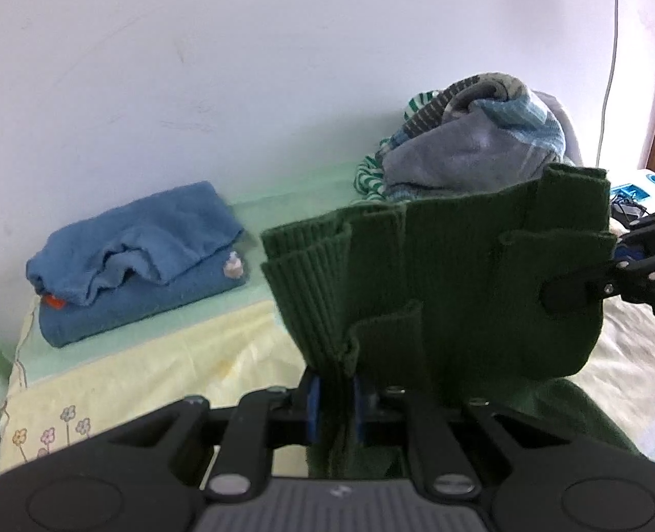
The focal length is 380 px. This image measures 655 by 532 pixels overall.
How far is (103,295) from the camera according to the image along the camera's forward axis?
0.322 meters

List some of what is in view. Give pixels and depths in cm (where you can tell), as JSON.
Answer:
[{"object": "white wall", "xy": [230, 68], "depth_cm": 43.1}, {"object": "dark green ribbed knit garment", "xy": [461, 299]}, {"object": "folded blue towel-like garment", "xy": [138, 263], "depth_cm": 33.6}]

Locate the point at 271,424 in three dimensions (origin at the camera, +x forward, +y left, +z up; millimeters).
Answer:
(85, 14, -38)

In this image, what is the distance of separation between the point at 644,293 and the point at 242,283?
0.341 m

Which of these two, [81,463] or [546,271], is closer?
[81,463]

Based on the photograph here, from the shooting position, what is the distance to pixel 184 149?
46.3 centimetres

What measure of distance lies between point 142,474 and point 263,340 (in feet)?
0.882

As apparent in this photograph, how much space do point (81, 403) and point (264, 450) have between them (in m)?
0.297

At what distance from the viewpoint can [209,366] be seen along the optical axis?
0.987ft

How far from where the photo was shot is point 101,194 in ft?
1.443

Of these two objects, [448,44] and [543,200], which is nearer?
[543,200]

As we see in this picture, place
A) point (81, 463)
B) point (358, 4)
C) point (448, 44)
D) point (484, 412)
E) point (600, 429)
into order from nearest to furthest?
point (81, 463) → point (484, 412) → point (600, 429) → point (358, 4) → point (448, 44)

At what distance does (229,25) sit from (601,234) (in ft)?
1.496

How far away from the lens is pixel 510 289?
17.6 cm

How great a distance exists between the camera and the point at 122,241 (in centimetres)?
36.5

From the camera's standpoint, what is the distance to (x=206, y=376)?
11.53 inches

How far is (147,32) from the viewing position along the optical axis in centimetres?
36.0

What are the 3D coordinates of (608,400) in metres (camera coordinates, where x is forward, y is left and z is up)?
(0.234, -0.227, -0.107)
